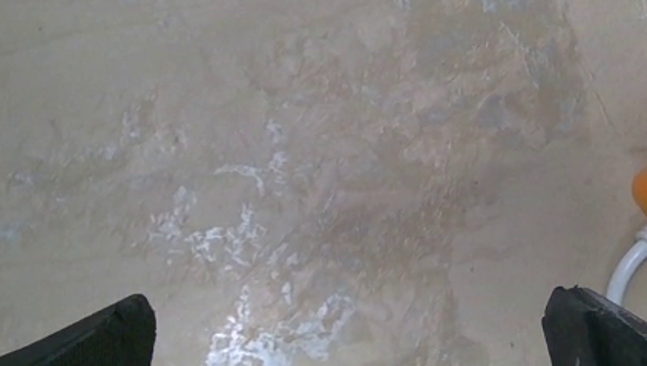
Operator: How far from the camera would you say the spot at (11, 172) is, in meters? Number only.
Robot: 0.301
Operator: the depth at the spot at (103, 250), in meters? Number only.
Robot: 0.295
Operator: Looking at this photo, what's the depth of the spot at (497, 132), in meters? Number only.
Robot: 0.284
